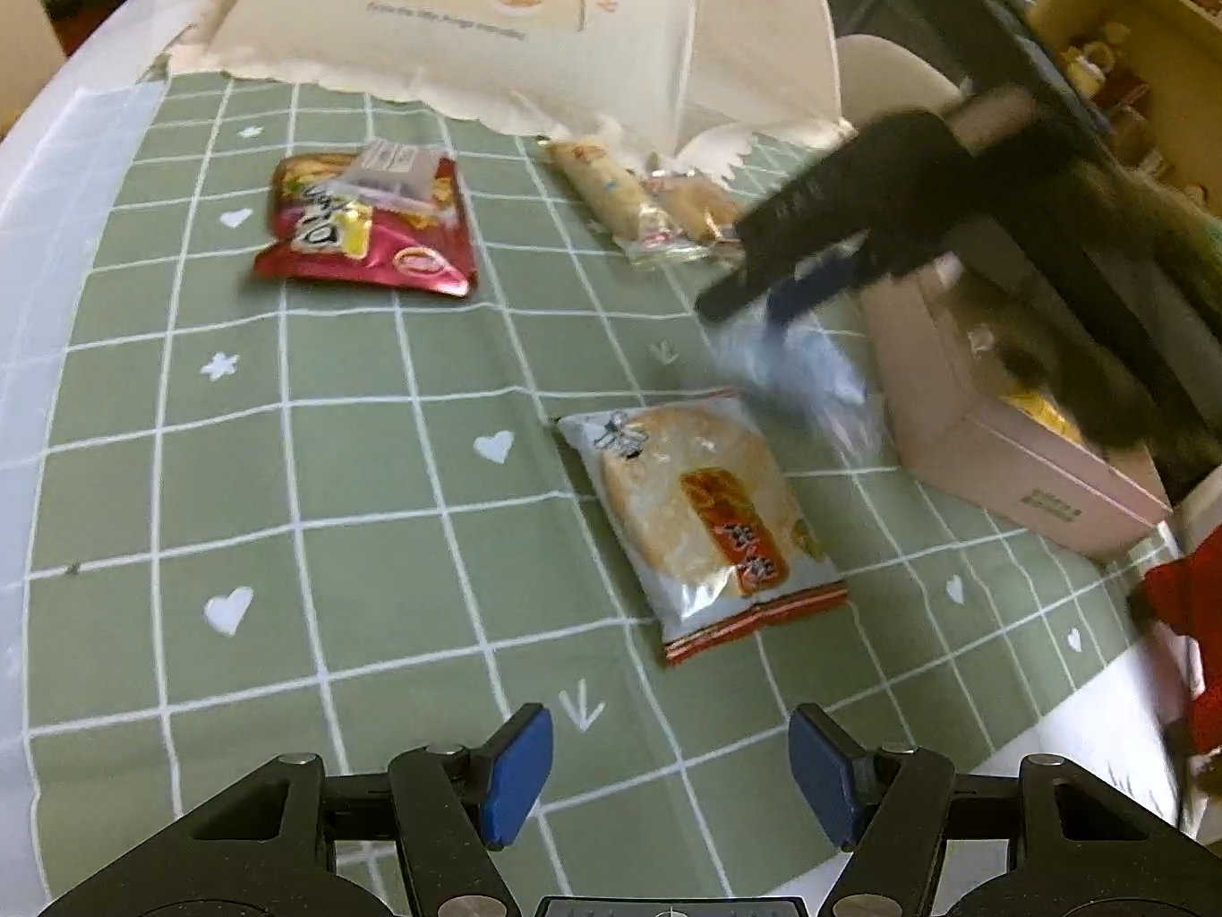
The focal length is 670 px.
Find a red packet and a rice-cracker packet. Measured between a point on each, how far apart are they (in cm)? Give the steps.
Red packet: at (365, 225), depth ≈ 23.7 cm
Rice-cracker packet: at (712, 520), depth ≈ 23.1 cm
Difference across the image ≈ 19.1 cm
Depth difference = 23.7 - 23.1 = 0.6 cm
Distance = sqrt(difference across the image^2 + depth difference^2) = sqrt(19.1^2 + 0.6^2) = 19.1 cm
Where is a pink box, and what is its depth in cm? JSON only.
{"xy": [1007, 438], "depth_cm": 30.4}
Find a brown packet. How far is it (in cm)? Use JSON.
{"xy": [692, 205], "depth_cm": 35.1}
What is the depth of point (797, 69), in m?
0.580
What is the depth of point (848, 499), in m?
0.300
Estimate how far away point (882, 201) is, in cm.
19.1
